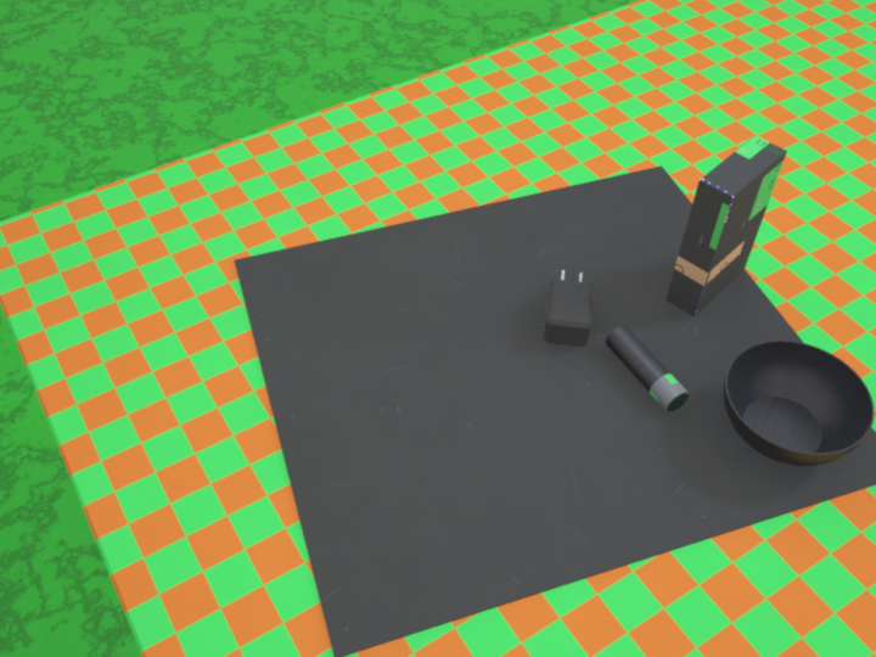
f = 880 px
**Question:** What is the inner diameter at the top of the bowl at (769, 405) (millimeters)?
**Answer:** 84 mm

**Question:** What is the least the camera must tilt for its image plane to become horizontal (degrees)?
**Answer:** 42°

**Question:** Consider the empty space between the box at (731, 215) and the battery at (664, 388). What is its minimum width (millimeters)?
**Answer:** 50 mm

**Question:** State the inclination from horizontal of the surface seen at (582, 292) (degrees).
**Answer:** 1°

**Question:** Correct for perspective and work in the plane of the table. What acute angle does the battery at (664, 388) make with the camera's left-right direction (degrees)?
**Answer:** 61°

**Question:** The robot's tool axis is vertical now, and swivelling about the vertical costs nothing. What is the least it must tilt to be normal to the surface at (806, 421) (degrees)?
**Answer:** 0°

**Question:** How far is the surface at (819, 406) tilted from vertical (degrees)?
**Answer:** 46°

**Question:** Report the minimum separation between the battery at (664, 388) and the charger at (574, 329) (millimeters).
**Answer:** 11 mm

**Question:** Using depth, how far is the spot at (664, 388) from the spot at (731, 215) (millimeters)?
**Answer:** 117 mm

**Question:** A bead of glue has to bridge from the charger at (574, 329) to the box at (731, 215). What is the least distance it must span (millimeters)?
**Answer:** 55 mm

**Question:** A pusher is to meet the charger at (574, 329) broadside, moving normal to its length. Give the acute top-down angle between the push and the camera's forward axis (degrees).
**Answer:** 81°

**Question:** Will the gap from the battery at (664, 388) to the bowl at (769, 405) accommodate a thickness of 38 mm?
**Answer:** no

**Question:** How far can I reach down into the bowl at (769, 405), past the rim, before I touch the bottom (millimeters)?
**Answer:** 34 mm

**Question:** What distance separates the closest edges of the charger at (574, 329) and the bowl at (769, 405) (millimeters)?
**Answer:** 91 mm

